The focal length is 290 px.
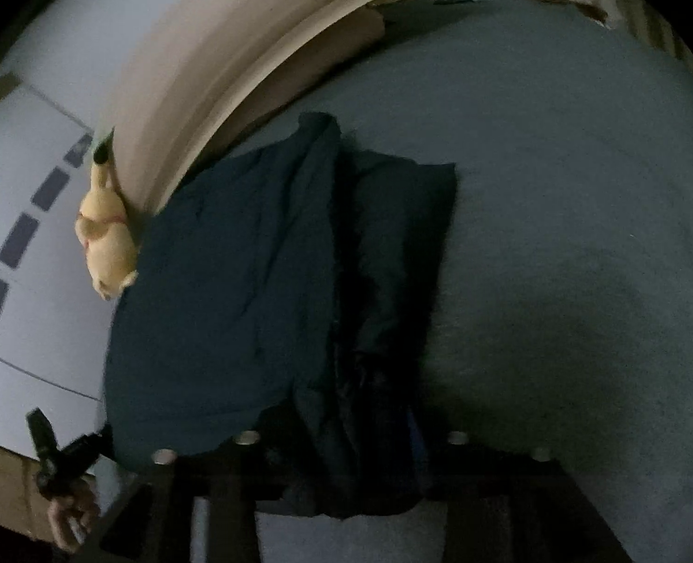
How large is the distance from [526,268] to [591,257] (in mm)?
50

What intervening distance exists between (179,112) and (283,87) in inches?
9.03

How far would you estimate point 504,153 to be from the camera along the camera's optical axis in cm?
21.3

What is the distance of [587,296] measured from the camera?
0.431ft

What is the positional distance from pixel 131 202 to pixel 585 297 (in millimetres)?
948

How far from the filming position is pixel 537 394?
0.128 meters

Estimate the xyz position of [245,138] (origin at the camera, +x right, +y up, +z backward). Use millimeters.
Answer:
(-225, 328, -562)

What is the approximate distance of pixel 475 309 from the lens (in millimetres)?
176

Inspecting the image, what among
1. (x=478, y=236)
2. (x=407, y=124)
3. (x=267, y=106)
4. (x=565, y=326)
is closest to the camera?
(x=565, y=326)

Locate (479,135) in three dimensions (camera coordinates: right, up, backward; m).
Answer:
(0.131, 0.151, -0.239)

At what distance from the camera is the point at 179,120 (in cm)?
47.2

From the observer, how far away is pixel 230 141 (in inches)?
21.30

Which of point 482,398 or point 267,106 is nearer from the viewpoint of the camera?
point 482,398

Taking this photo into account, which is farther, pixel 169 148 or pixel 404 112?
pixel 169 148

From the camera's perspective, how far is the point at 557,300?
14.5 centimetres

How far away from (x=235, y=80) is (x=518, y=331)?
1.885ft

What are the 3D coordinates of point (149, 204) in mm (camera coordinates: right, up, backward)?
(-546, 229, -643)

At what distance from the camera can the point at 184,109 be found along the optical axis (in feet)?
1.486

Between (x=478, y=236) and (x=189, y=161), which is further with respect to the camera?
(x=189, y=161)

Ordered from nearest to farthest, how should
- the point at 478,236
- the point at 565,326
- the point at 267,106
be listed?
the point at 565,326, the point at 478,236, the point at 267,106

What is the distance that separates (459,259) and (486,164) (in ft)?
0.335

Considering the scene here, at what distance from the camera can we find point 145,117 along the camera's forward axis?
1.510ft
